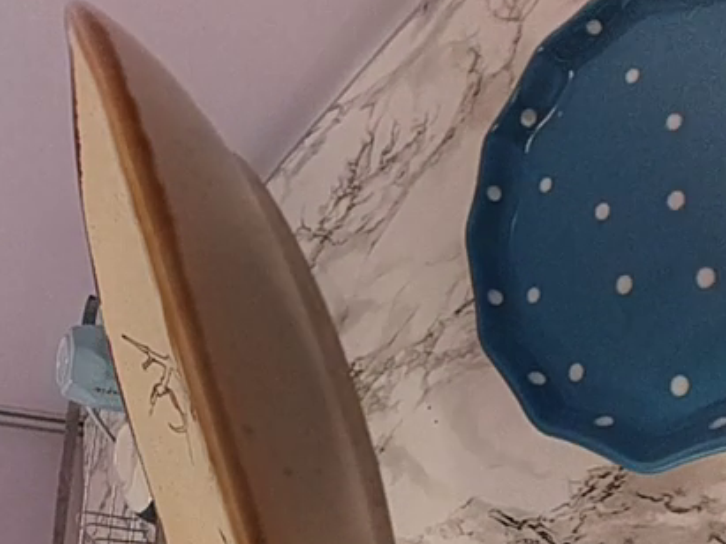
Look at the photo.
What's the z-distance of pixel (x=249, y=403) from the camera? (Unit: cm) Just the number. 5.9
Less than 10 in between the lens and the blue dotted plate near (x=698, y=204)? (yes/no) Yes.
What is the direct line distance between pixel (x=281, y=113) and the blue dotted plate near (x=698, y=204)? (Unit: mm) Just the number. 387
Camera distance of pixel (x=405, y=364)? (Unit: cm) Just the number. 35.1
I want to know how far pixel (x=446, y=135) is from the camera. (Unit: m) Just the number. 0.366
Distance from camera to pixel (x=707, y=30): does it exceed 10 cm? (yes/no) Yes.
